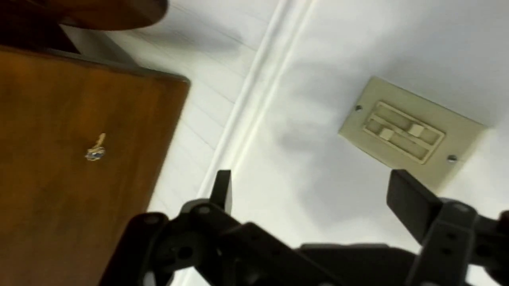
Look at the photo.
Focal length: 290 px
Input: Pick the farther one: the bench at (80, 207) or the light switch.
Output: the bench
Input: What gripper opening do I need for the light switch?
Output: around 7.0 cm
